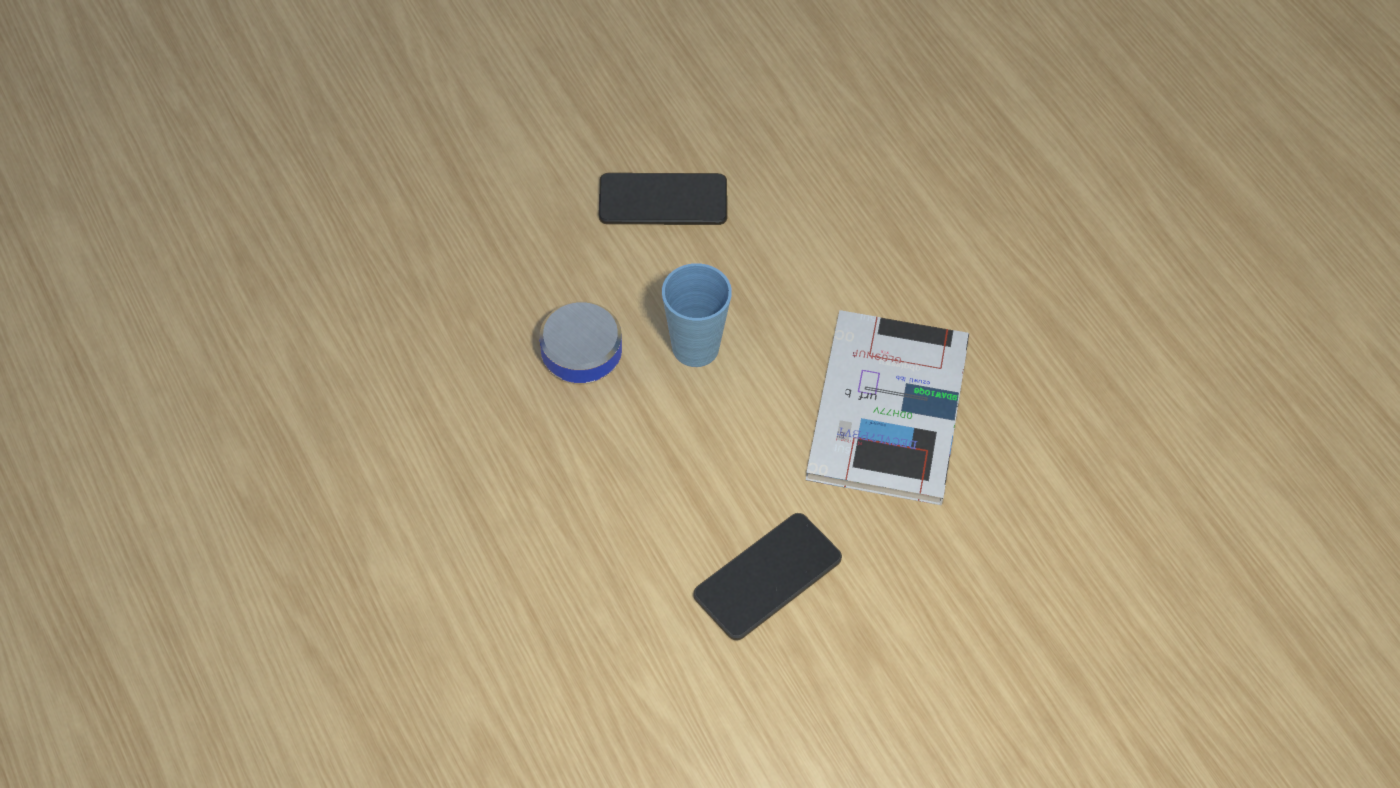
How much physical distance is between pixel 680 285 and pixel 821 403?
188 mm

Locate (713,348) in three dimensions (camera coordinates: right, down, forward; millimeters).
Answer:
(14, -47, 1971)

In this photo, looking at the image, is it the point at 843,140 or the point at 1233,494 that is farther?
the point at 843,140

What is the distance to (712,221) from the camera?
6.846 feet

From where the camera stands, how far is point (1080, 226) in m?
2.098

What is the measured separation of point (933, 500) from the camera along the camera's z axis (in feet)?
6.264

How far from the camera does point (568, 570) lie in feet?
6.125

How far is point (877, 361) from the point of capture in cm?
198.2

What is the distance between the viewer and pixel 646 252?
2072mm

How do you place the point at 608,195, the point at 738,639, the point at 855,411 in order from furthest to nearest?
the point at 608,195 > the point at 855,411 > the point at 738,639

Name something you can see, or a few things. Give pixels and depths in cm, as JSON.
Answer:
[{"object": "phone", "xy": [767, 576], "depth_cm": 185.7}, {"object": "cup", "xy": [696, 301], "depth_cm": 198.1}]

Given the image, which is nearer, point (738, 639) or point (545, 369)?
point (738, 639)

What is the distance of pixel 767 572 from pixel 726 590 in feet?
0.146

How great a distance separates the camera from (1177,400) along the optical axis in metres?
1.980

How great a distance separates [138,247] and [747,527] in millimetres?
737

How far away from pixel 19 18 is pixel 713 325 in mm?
948

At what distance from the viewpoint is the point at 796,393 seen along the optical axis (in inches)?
77.90

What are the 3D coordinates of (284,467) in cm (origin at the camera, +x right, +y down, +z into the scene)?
(-41.8, 7.4, 192.4)
